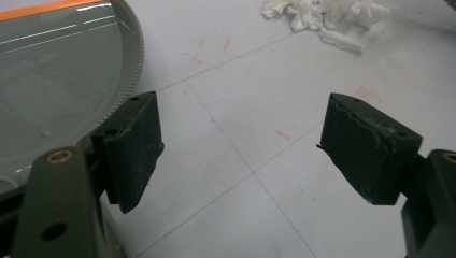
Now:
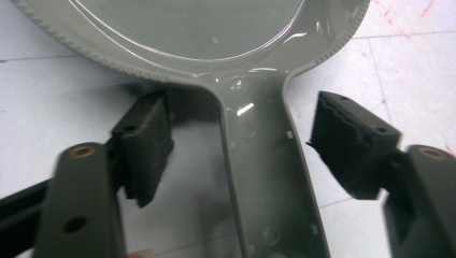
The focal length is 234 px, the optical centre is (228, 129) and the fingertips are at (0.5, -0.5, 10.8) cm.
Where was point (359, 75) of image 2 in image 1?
[186, 109]
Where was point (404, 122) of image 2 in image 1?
[235, 128]
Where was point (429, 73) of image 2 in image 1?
[243, 85]
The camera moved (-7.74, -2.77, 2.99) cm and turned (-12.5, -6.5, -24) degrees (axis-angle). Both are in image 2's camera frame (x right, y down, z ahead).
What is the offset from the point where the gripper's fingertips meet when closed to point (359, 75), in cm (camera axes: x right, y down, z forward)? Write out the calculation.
In image 1: (186, 109)
Lens distortion: small
With the camera's turn undone = (186, 109) rotated by (12.5, 6.5, 24) degrees = (234, 47)
Parallax in x = 234 - 359 = -125 px
Pixels from centre = 234 - 228 = 6 px
Depth = (focal length × move right - pixels from centre × move ahead) / parallax = (234 × (-7.74) - 6 × 2.99) / (-125) = (-1811.16 - 17.94) / (-125) = -1829.1 / (-125) = 14.6 cm
Right of the camera = (x - centre x) × depth / focal length = (359 - 228) × 14.6 / 234 = 8.2 cm
Down from the camera = (y - centre y) × depth / focal length = (75 - 129) × 14.6 / 234 = -3.4 cm
Offset = (right, down, depth) - fingertips = (8.2, -3.4, 14.6) - (0.5, -0.5, 10.8) = (7.7, -2.9, 3.8) cm
Would the fingertips close on that exact spot? no
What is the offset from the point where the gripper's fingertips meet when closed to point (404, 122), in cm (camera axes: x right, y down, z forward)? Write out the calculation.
In image 1: (235, 128)
Lens distortion: small
With the camera's turn undone = (235, 128) rotated by (12.5, 6.5, 24) degrees = (272, 86)
Parallax in x = 272 - 404 = -132 px
Pixels from centre = 272 - 228 = 44 px
Depth = (focal length × move right - pixels from centre × move ahead) / parallax = (234 × (-7.74) - 44 × 2.99) / (-132) = (-1811.16 - 131.56) / (-132) = -1942.72 / (-132) = 14.7 cm
Right of the camera ≈ 11.2 cm
Down from the camera ≈ -0.5 cm
Offset = (right, down, depth) - fingertips = (11.2, -0.5, 14.7) - (0.5, -0.5, 10.8) = (10.7, 0.0, 3.9) cm
Would the fingertips close on that exact spot? no
